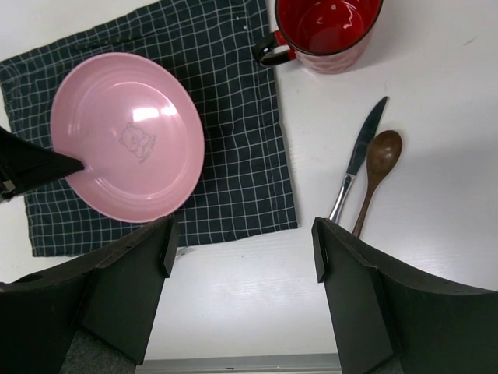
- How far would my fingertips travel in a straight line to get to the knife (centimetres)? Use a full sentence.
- The distance separating the knife from the fingertips is 23.7 cm.
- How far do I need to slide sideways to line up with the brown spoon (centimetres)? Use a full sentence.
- The side-to-side move that centers the gripper on the brown spoon is 13.8 cm right.
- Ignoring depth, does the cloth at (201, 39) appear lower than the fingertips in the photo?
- No.
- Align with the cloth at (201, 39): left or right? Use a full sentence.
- The cloth at (201, 39) lies to the gripper's left.
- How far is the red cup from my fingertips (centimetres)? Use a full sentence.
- The Euclidean distance from the gripper fingertips to the red cup is 26.7 cm.
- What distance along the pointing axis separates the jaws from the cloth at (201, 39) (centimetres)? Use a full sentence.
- The forward offset of the cloth at (201, 39) from the gripper's fingertips along the gripper's pointing direction is 28.8 cm.
